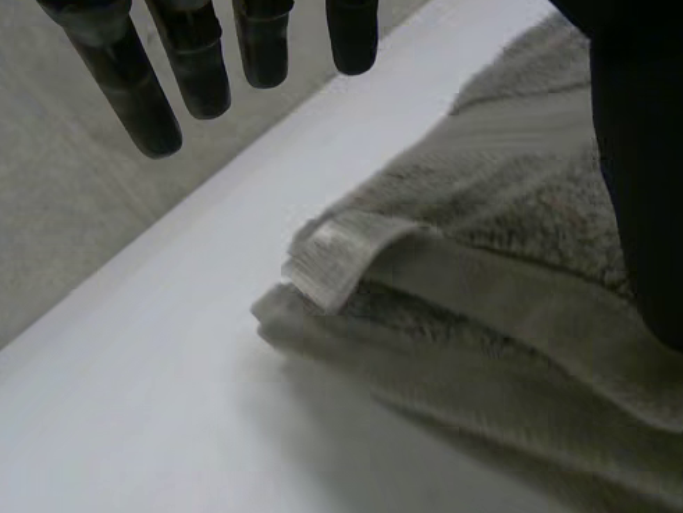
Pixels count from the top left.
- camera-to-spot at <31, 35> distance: 60.2 centimetres.
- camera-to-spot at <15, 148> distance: 60.4 centimetres.
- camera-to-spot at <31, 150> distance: 61.1 centimetres.
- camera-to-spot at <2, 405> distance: 44.4 centimetres.
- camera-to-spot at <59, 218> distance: 63.0 centimetres.
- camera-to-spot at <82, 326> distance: 49.5 centimetres.
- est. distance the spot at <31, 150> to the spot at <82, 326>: 23.6 centimetres.
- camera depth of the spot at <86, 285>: 61.6 centimetres.
